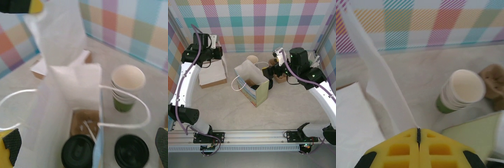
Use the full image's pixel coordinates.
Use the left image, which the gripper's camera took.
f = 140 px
What's the range from the camera to the spot at pixel (3,25) in inches? Format: JSON
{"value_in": 24.8}
I'd like to know the distance between the bag at pixel (63,91) and the round black lid at pixel (78,151). (in inches) Format: JSON
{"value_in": 6.1}
What is the range offset of the spot at pixel (106,68) behind the spot at pixel (85,131) in inches? Format: JSON
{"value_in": 6.7}
Which one is closer up, the bag at pixel (63,91) or the round black lid at pixel (78,151)? Format: JSON
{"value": "round black lid"}
From the spot at pixel (29,145), how far is the spot at pixel (112,77) in inches? Format: JSON
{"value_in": 10.2}
How far from the camera would you say the spot at pixel (11,105) is in inches? Format: JSON
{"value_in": 22.9}
Can you tell me whether the spot at pixel (71,139) or the spot at pixel (29,145) is closer to the camera? Format: JSON
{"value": "spot at pixel (29,145)"}
What is the direct line distance between the spot at pixel (85,131) and the spot at pixel (3,25) in inches? Format: JSON
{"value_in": 23.4}
